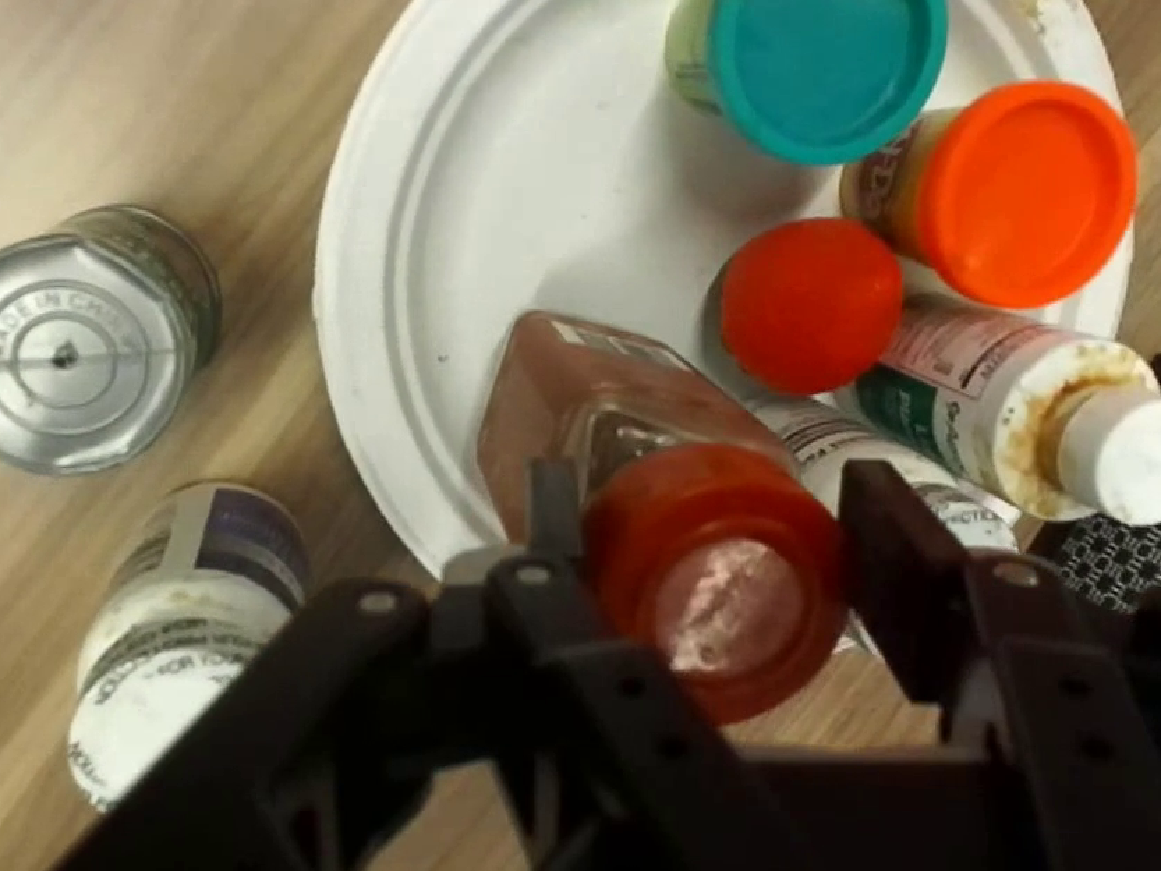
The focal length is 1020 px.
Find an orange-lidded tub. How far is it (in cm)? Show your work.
Pixel: (1026, 195)
Edges: (961, 107), (1041, 306)
Size in pixels = sqrt((1041 - 961)^2 + (306 - 107)^2) = 214 px
Actual size: about 5.0 cm
Depth = focal length * actual size / size in pixels = 1020 * 5.0 / 214 = 23.8 cm
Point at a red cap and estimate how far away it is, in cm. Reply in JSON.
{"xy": [718, 587], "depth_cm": 15.2}
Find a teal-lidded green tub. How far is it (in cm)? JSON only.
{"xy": [828, 35], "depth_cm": 21.2}
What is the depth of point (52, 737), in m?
0.273
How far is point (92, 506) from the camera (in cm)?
26.0
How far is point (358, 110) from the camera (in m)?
0.230
